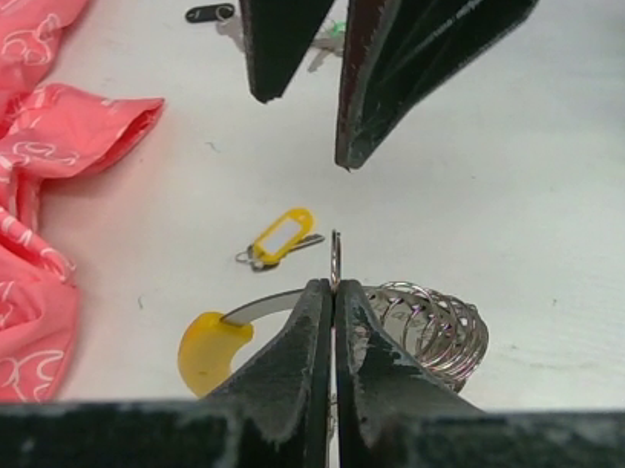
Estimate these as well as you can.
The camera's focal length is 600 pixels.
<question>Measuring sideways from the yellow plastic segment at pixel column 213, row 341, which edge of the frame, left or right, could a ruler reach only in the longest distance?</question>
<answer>Right</answer>
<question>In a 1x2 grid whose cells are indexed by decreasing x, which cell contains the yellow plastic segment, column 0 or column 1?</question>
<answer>Column 1</answer>
